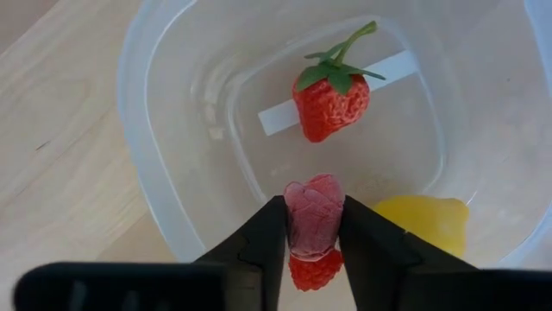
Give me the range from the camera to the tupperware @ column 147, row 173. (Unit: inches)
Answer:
Roughly 5.6 in
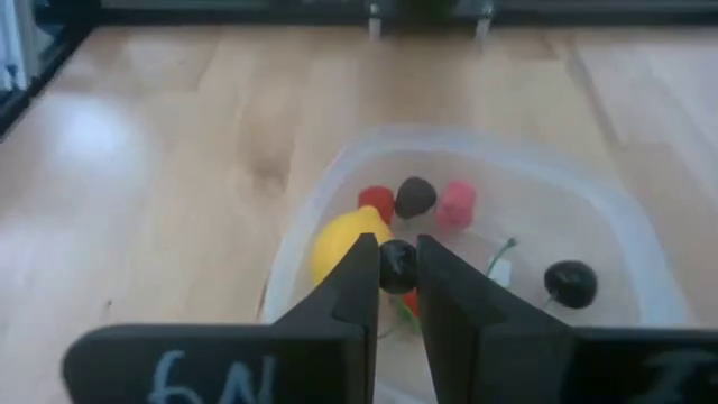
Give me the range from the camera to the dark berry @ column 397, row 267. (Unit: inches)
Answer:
Roughly 4.1 in
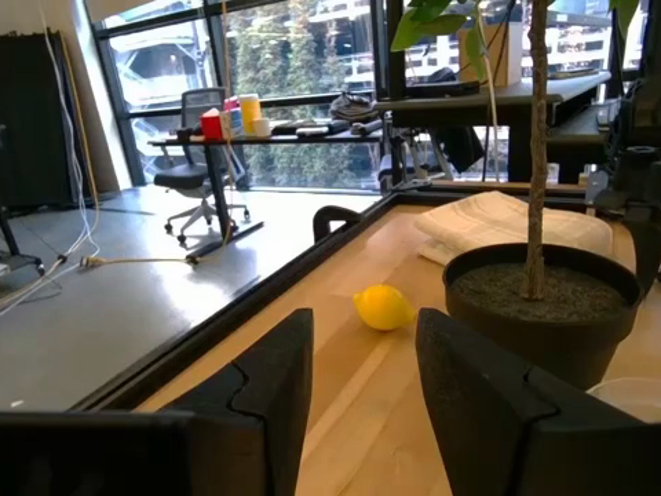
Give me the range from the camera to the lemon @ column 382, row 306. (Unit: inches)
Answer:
Roughly 16.6 in
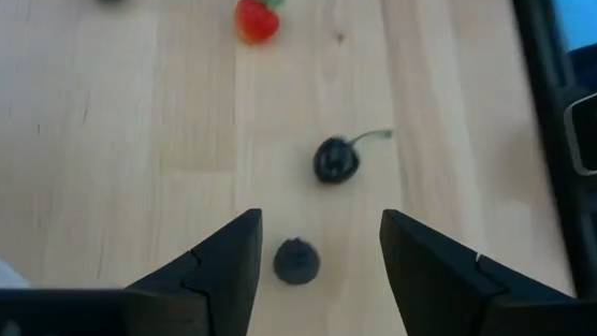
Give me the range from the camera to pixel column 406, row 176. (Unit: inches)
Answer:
Roughly 7.9 in
